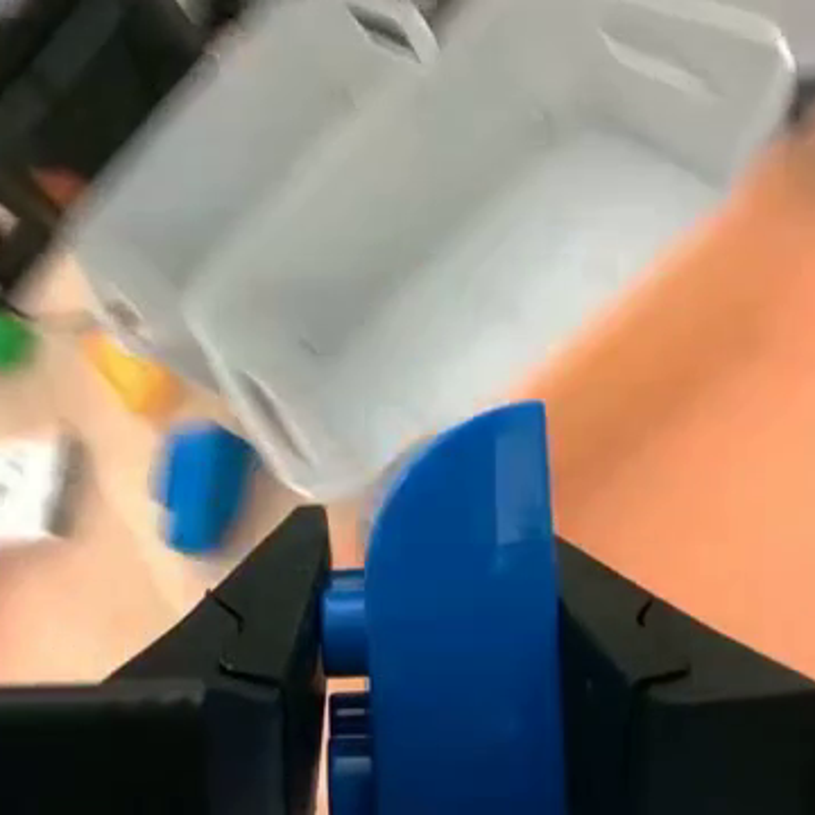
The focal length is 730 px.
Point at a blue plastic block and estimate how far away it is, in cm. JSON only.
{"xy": [204, 467], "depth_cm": 33.6}
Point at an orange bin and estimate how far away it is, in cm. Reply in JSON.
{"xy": [798, 399], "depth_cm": 23.4}
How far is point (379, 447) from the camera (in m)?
0.320
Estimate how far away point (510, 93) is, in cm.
31.7
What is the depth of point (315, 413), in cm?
32.9
